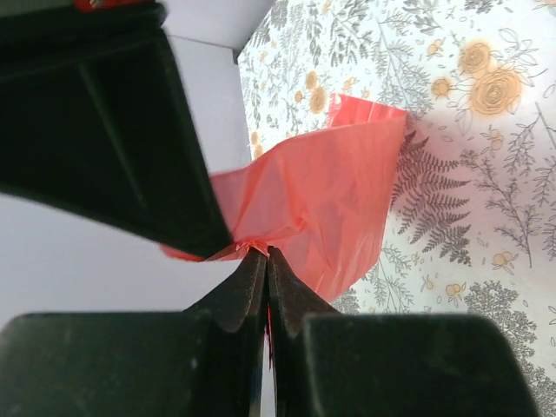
What depth does the camera see the point at (54, 87) at? Reply in plain English.
Roughly 9.0 centimeters.
What depth does the camera see the point at (420, 97) at? Reply in plain English.
Roughly 37.6 centimeters.
What depth does the camera see the point at (143, 103) at? Reply in plain English.
Roughly 10.1 centimeters.
What depth does the camera see the point at (412, 65) at? Reply in plain English.
Roughly 38.5 centimeters.
What depth does the camera see the point at (505, 331) at? Reply in plain English.
Roughly 30.6 centimeters.
What depth does the camera see the point at (119, 186) at? Reply in plain English.
Roughly 10.8 centimeters.
